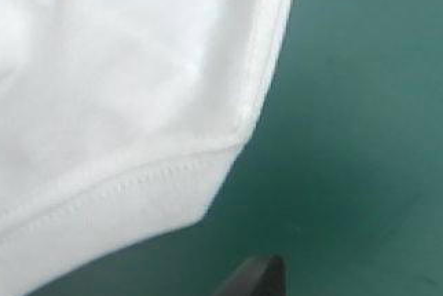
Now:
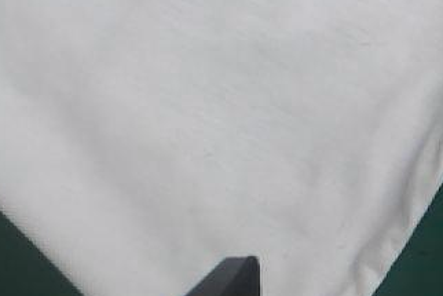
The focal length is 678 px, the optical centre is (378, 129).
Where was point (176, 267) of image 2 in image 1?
out of view
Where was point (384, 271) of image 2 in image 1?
out of view
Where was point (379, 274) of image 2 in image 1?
out of view
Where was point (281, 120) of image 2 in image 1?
out of view
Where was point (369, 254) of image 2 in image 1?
out of view
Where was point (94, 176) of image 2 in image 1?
out of view
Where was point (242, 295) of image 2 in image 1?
on the gripper
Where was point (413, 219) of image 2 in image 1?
out of view
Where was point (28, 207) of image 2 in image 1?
out of view
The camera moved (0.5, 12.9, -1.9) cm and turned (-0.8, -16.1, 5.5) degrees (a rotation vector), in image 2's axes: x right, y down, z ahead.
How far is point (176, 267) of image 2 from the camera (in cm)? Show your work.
Same point in image 1: out of view, so can't triangulate
Estimated depth ≈ 24.5 cm
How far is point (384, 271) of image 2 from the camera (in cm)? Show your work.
Same point in image 1: out of view, so can't triangulate
Estimated depth ≈ 23.9 cm
